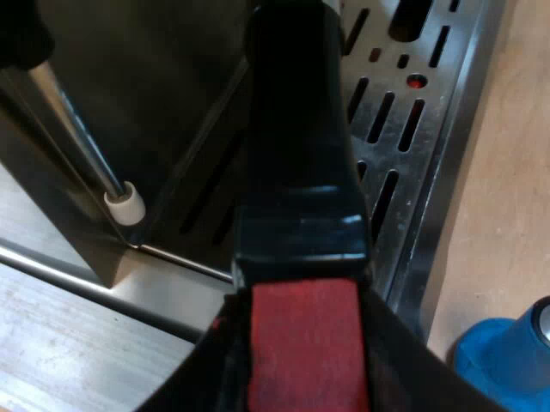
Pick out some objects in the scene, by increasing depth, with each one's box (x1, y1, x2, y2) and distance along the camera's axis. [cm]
1. black portafilter handle: [234, 0, 371, 288], 9.6 cm
2. black portafilter handle: [0, 0, 54, 70], 13.1 cm
3. silver espresso machine: [0, 0, 513, 342], 19.9 cm
4. blue coffee tamper: [454, 296, 550, 412], 21.5 cm

